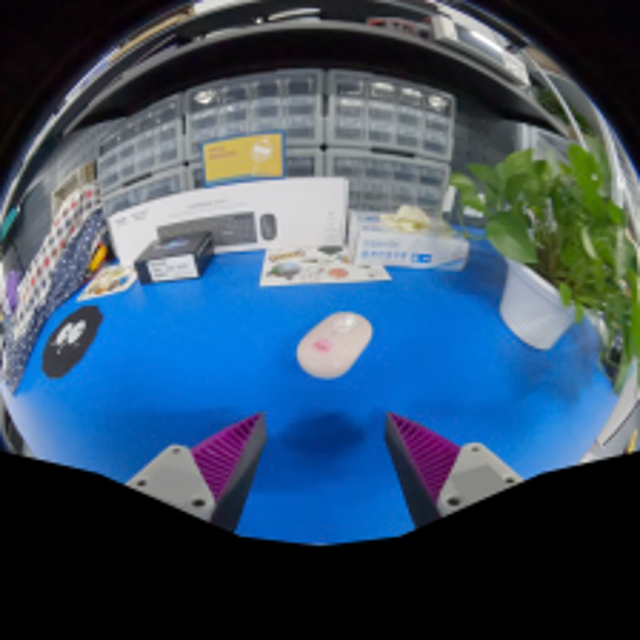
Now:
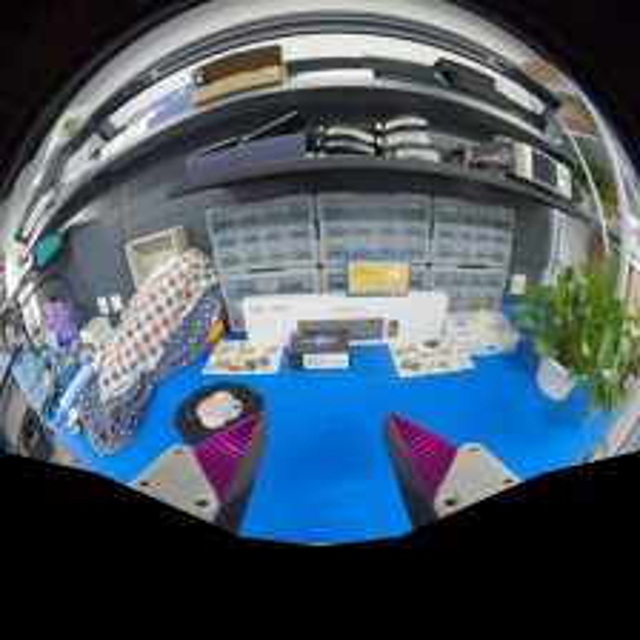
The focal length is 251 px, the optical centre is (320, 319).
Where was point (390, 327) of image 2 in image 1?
[264, 224]
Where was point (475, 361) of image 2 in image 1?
[394, 273]
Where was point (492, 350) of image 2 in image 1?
[425, 261]
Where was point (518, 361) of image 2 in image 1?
[470, 282]
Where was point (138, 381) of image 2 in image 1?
[33, 316]
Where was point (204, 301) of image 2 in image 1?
[88, 226]
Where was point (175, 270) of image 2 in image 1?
[70, 201]
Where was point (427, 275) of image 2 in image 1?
[321, 160]
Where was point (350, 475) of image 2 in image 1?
[133, 420]
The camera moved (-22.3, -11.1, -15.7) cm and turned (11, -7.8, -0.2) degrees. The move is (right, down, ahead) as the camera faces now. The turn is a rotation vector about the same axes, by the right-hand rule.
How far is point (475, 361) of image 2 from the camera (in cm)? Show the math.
In image 1: (394, 273)
Lens distortion: too large to triangulate
Estimated depth ≈ 56.1 cm
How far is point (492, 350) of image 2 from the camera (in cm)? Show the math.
In image 1: (425, 261)
Lens distortion: too large to triangulate
Estimated depth ≈ 56.6 cm
